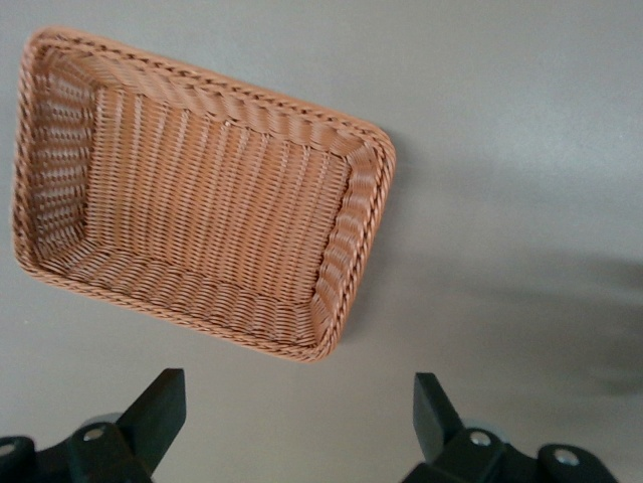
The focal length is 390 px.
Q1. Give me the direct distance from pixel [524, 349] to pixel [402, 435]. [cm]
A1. 18.6 cm

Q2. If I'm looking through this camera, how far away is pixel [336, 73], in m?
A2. 0.387 m

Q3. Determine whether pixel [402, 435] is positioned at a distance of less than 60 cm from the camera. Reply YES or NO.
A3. YES

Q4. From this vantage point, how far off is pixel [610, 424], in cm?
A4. 47.3 cm

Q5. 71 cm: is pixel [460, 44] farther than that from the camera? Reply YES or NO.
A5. NO

